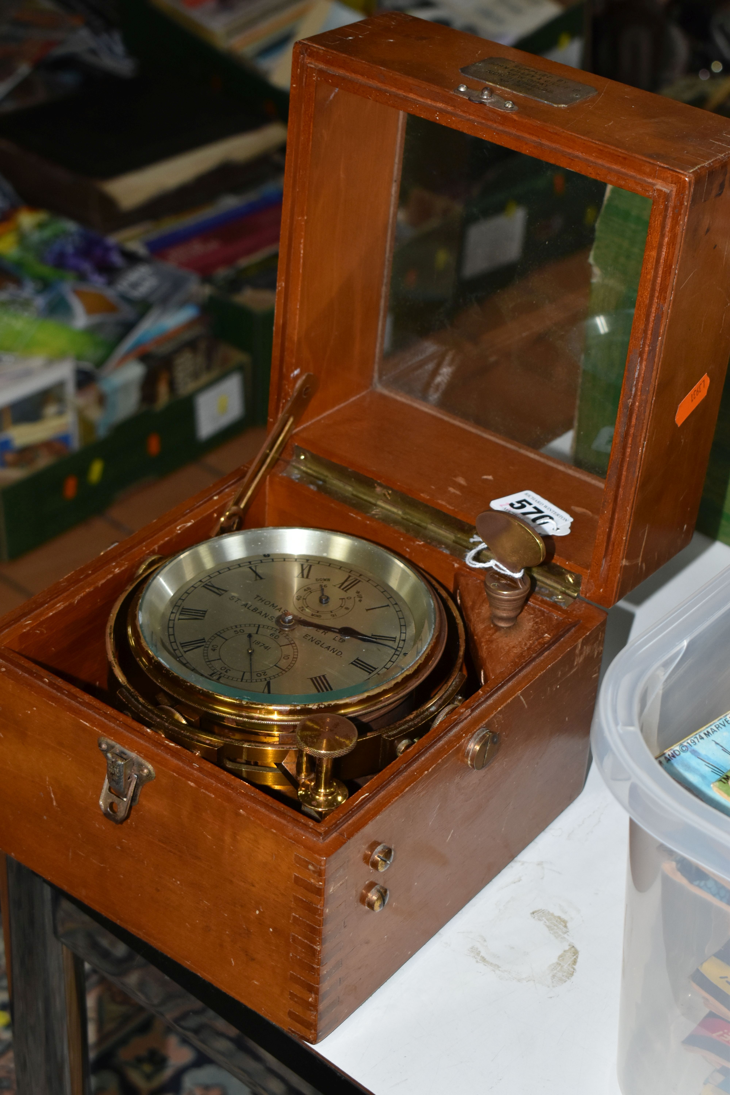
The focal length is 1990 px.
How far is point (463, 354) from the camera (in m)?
0.88
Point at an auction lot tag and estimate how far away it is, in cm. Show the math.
Pixel: (535, 512)
Opposite edges: (495, 498), (569, 527)
Size in the image = sqrt((569 - 495)^2 + (527 - 498)^2) = 79 px
True size: about 3.3 cm
Depth = focal length * true size / size in the image = 1990 * 3.3 / 79 = 83.1 cm
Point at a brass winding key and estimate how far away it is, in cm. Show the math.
Pixel: (510, 556)
Opposite edges: (508, 514), (509, 626)
Size in the image = sqrt((509 - 508)^2 + (626 - 514)^2) = 112 px
True size: about 4.4 cm
Depth = focal length * true size / size in the image = 1990 * 4.4 / 112 = 78.2 cm
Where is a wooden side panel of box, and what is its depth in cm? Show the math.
Pixel: (462, 820)
Opposite edges: (318, 1034), (603, 613)
Size in the image = sqrt((603 - 318)^2 + (1034 - 613)^2) = 508 px
True size: about 19.2 cm
Depth = focal length * true size / size in the image = 1990 * 19.2 / 508 = 75.2 cm
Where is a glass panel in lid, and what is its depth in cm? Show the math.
Pixel: (511, 293)
Opposite edges: (452, 129), (597, 474)
Size in the image = sqrt((597 - 452)^2 + (474 - 129)^2) = 374 px
True size: about 16.1 cm
Depth = focal length * true size / size in the image = 1990 * 16.1 / 374 = 85.7 cm
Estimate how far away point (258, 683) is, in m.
0.77
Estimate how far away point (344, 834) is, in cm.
68.5
